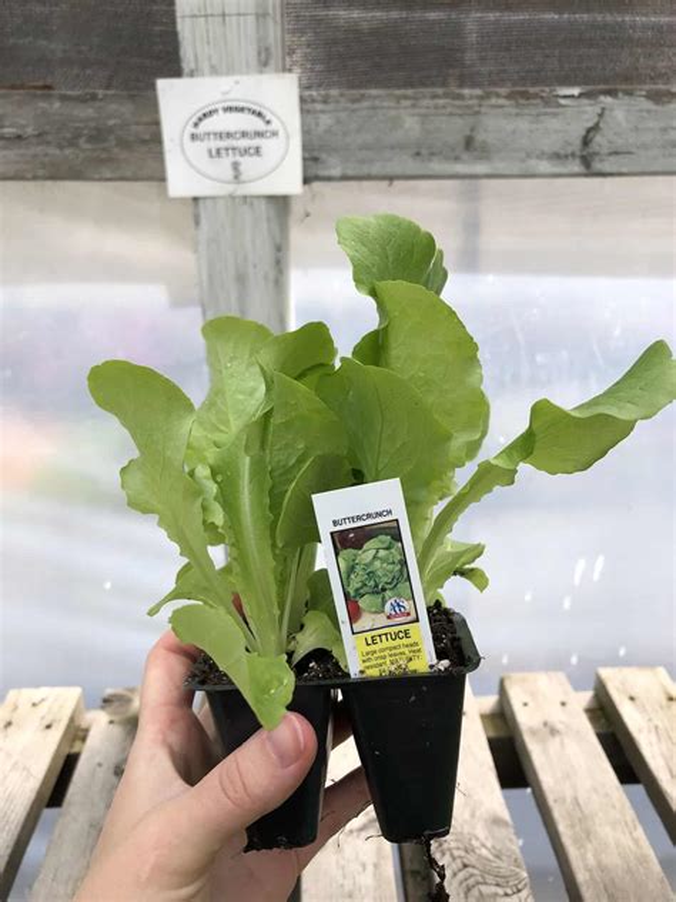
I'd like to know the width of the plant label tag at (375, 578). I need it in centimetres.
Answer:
3.9 centimetres
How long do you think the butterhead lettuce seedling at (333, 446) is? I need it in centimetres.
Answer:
26.8 centimetres
